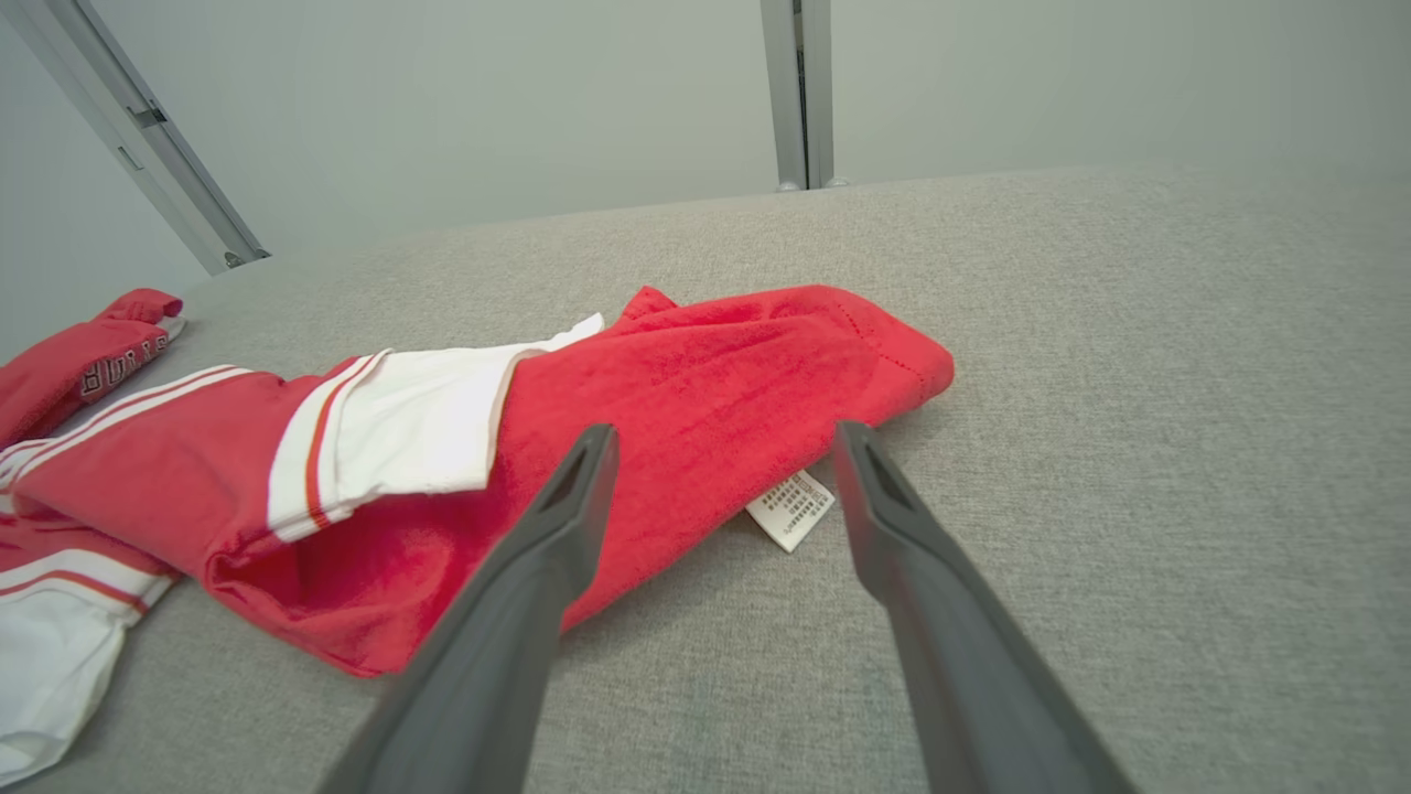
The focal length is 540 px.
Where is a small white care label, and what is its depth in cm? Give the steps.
Pixel: (792, 510)
Edge pixels: (765, 533), (817, 480)
Apparent size = sqrt((817 - 765)^2 + (533 - 480)^2) = 74 px
True size ≈ 2.6 cm
Depth = focal length * true size / apparent size = 540 * 2.6 / 74 = 19.0 cm
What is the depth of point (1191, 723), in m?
0.13
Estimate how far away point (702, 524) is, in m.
0.16
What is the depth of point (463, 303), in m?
0.34
